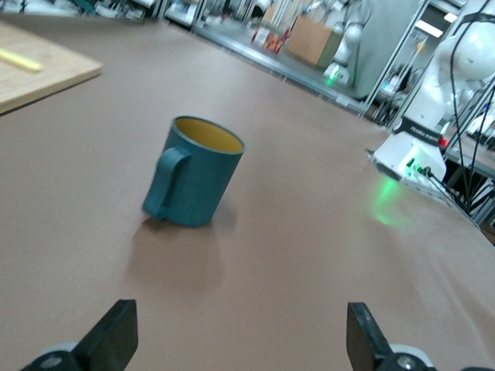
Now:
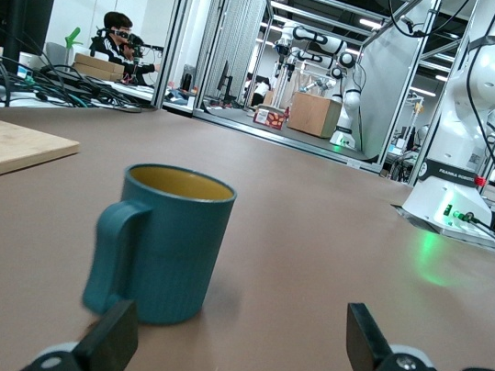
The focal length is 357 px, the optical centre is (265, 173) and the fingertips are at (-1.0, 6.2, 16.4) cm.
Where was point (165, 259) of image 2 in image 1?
[195, 186]
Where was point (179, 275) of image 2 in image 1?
[202, 198]
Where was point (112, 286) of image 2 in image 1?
[163, 201]
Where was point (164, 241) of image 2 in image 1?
[195, 176]
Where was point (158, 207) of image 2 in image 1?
[196, 154]
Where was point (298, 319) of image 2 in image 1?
[275, 235]
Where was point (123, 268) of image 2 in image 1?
[169, 190]
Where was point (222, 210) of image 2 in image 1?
[235, 160]
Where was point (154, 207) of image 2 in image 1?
[192, 154]
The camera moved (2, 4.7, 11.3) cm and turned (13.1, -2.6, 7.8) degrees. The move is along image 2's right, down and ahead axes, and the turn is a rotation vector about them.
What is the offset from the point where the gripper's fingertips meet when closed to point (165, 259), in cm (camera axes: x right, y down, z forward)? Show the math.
Match in image 1: (195, 186)
Lens distortion: small
Without the rotation = (195, 186) rotated by (-13.1, 2.6, -7.8) degrees = (218, 278)
Disparity in x = 218 - 165 = 53 px
Pixels from centre = 218 - 265 = -47 px
Depth = (focal length × move right - pixels from centre × move ahead) / disparity = (357 × 2 - (-47) × 11.3) / 53 = (714 - (-531.1)) / 53 = 1245.1 / 53 = 23.5 cm
Right of the camera = (x - centre x) × depth / focal length = (165 - 265) × 23.5 / 357 = -6.6 cm
Down from the camera = (y - centre y) × depth / focal length = (259 - 173) × 23.5 / 357 = 5.7 cm
From the fingertips = (right, down, depth) - fingertips = (-6.6, 5.7, 23.5) - (-1.0, 6.2, 16.4) = (-5.6, -0.5, 7.1) cm
Would the fingertips close on that exact spot? no
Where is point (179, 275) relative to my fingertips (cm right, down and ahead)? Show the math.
Match in image 1: (202, 198)
Lens distortion: small
Without the rotation = (202, 198) rotated by (-13.1, 2.6, -7.8) degrees = (226, 290)
Disparity in x = 226 - 179 = 47 px
Pixels from centre = 226 - 265 = -39 px
Depth = (focal length × move right - pixels from centre × move ahead) / disparity = (357 × 2 - (-39) × 11.3) / 47 = (714 - (-440.7)) / 47 = 1154.7 / 47 = 24.6 cm
Right of the camera = (x - centre x) × depth / focal length = (179 - 265) × 24.6 / 357 = -5.9 cm
Down from the camera = (y - centre y) × depth / focal length = (275 - 173) × 24.6 / 357 = 7.0 cm
From the fingertips = (right, down, depth) - fingertips = (-5.9, 7.0, 24.6) - (-1.0, 6.2, 16.4) = (-4.9, 0.8, 8.2) cm
Would the fingertips close on that exact spot? no
